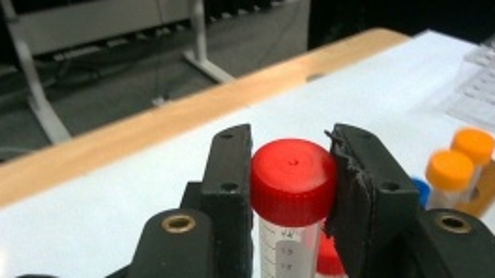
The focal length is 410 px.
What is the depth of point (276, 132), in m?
0.448
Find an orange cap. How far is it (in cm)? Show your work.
Pixel: (450, 166)
Edges: (428, 163), (470, 177)
Apparent size = √((470 − 428)² + (177 − 163)²) = 44 px
True size ≈ 2.0 cm
Depth = focal length × true size / apparent size = 410 × 2.0 / 44 = 18.6 cm
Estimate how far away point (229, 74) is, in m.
1.968
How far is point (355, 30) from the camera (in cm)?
161.7
